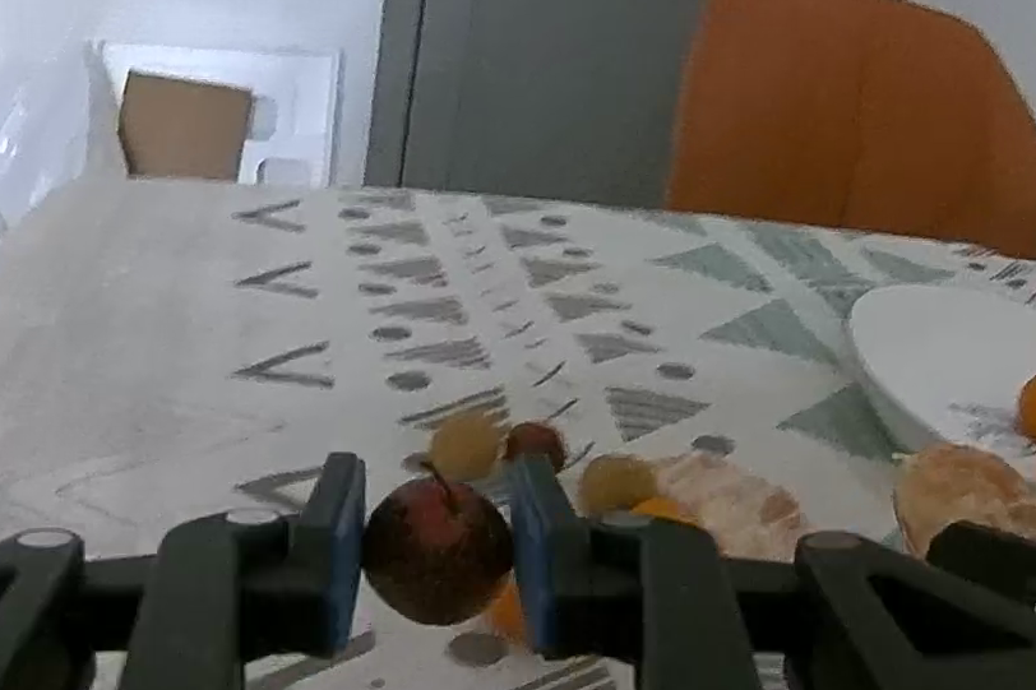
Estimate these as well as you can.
Question: How far off is the white plate at pixel <946, 359> from whoever took this picture? (Unit: cm)
Answer: 47.4

Question: Quick check: width of the small dark red fruit at pixel <435, 543>? (Unit: cm)
Answer: 2.0

Question: Give me the range from the camera to the small dark red fruit at pixel <435, 543>. (Unit: cm)
Answer: 12.5

Question: How far would I have to move to get from the white plate at pixel <946, 359> to the small dark red fruit at pixel <435, 543> in a straight line? (Unit: cm)
Answer: 44.7

